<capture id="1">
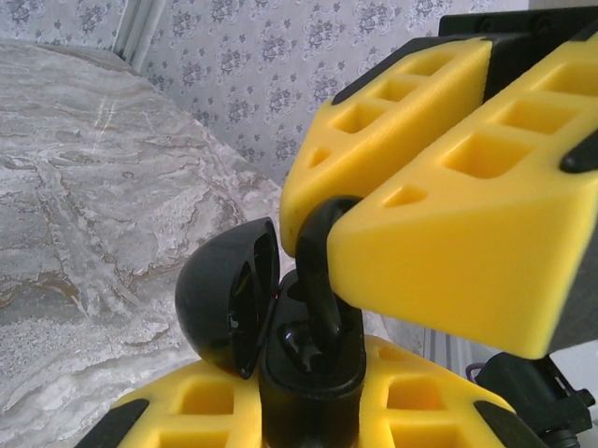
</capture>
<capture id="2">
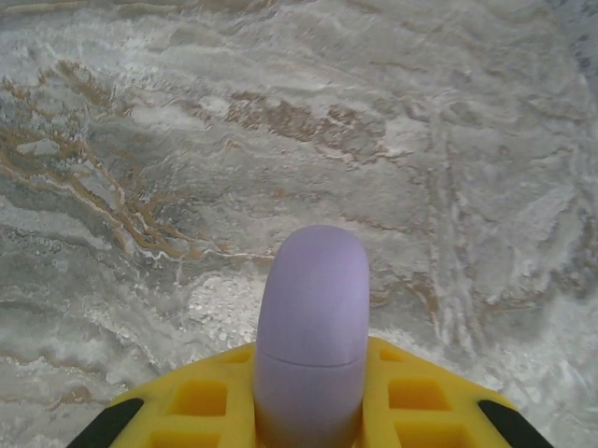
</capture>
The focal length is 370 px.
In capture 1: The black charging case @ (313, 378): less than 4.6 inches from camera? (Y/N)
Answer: Y
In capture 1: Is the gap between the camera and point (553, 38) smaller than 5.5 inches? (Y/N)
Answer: Y
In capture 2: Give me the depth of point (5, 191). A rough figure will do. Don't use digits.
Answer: Six inches
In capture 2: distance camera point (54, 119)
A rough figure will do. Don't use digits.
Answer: Seven inches
